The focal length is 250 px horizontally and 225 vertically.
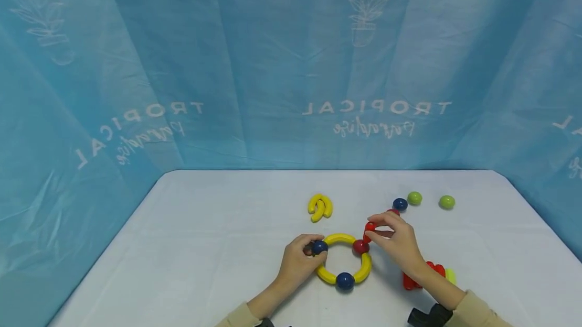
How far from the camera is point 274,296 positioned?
443 millimetres

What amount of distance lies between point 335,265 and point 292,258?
10.6 cm

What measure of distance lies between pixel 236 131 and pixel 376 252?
19.25 inches

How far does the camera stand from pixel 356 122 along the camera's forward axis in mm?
673

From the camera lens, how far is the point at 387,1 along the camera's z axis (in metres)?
0.48

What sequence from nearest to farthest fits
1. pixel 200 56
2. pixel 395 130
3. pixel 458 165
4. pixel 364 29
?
pixel 364 29 → pixel 200 56 → pixel 395 130 → pixel 458 165

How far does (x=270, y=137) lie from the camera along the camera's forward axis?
0.72m

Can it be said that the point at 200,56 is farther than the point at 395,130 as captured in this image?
No

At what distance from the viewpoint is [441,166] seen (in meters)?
0.76

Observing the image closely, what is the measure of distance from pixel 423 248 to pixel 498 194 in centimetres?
30.6

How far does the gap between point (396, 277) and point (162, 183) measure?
0.67 m

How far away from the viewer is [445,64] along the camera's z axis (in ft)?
1.76

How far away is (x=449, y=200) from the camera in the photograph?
601mm

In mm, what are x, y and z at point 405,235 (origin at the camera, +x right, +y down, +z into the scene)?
(194, 136, 420)

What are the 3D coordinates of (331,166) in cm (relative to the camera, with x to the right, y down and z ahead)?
(12.5, 1.1, 77.7)

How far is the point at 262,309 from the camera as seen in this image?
421 millimetres

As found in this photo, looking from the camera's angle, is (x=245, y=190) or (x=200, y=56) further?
(x=245, y=190)

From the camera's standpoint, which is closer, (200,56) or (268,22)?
(268,22)

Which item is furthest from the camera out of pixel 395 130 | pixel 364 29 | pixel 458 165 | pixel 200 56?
pixel 458 165

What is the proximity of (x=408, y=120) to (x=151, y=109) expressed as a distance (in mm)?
656

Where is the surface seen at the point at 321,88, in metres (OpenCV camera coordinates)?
(0.075, -0.205, 0.613)

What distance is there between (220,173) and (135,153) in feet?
0.74

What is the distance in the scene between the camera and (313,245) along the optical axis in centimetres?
54.0
